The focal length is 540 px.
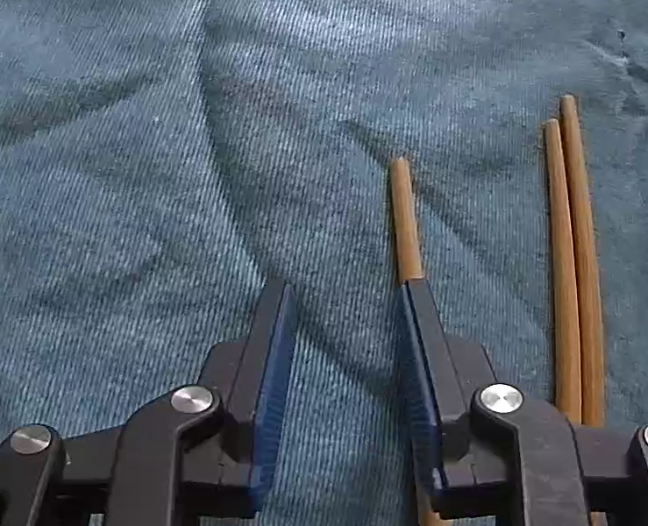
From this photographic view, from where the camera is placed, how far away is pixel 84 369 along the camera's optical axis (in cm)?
11.9

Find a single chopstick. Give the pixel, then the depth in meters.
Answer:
[403, 220], 0.143 meters

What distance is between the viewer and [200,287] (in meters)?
0.130

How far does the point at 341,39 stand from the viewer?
156 mm

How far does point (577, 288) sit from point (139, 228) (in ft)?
0.414

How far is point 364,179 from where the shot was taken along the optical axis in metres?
0.146

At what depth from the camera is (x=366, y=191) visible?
0.145 metres

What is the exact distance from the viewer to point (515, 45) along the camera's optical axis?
0.566ft

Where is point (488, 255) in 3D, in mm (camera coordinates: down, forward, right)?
(-1, 151, 47)

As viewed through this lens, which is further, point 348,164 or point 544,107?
point 544,107

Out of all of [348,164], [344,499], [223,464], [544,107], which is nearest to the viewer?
[223,464]

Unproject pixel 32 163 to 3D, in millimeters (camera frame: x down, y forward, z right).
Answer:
(-23, 127, -78)

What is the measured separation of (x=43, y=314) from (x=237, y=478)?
73 mm

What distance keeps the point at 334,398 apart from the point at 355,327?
0.75 inches

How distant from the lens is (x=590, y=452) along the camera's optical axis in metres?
0.075

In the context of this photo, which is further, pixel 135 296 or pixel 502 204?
pixel 502 204

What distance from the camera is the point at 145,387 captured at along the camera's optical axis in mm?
121

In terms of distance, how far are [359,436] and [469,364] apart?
4.6cm
